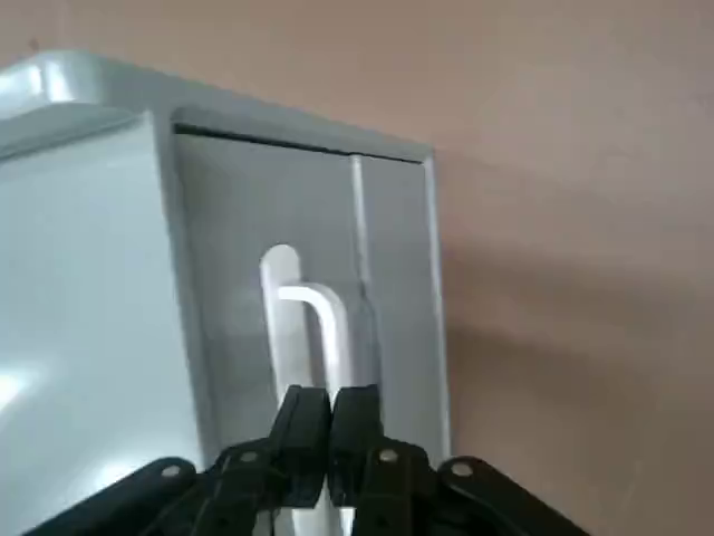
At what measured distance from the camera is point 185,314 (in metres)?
0.167

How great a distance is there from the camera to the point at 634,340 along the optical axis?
381 millimetres

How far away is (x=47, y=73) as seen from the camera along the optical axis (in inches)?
5.09

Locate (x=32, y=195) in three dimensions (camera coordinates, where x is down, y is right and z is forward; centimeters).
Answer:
(-3.4, -14.7, 19.2)

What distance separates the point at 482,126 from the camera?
1.344 feet

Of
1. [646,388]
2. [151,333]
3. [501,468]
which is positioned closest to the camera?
[151,333]

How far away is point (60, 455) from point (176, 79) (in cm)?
20.4

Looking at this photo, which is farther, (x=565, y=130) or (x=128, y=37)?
(x=128, y=37)

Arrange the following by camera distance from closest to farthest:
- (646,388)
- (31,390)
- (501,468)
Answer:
(31,390) → (646,388) → (501,468)

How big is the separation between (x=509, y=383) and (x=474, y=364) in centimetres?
3.8

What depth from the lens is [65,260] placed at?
0.191m

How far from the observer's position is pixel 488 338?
441 mm

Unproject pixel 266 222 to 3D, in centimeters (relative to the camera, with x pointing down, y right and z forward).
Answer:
(-2.5, -4.8, 21.9)

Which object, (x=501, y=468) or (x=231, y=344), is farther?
(x=501, y=468)

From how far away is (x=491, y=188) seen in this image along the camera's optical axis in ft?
1.361

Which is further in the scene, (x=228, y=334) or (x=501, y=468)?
(x=501, y=468)

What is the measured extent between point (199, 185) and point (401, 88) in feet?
1.044

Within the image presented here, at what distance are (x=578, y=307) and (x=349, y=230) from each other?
0.242 meters

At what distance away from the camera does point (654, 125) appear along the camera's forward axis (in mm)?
350

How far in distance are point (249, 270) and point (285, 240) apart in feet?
0.103

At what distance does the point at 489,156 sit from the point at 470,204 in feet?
0.159

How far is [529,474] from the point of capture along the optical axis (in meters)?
0.445

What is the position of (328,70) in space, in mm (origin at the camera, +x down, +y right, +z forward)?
(-221, -35, 471)
